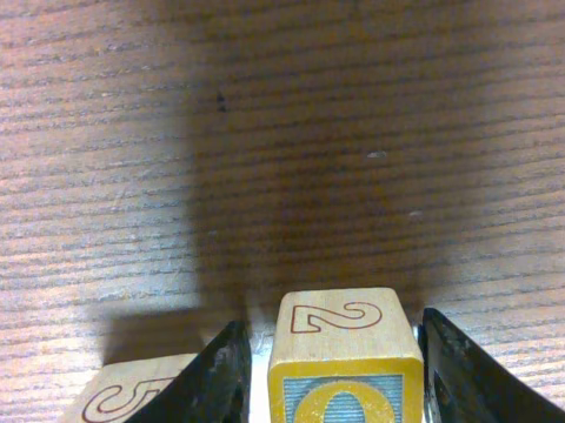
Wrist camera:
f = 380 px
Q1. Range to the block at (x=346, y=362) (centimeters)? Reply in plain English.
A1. The camera is 7.4cm from the block at (x=346, y=362).

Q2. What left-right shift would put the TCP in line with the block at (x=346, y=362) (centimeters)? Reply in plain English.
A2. Should be 0.4cm right.

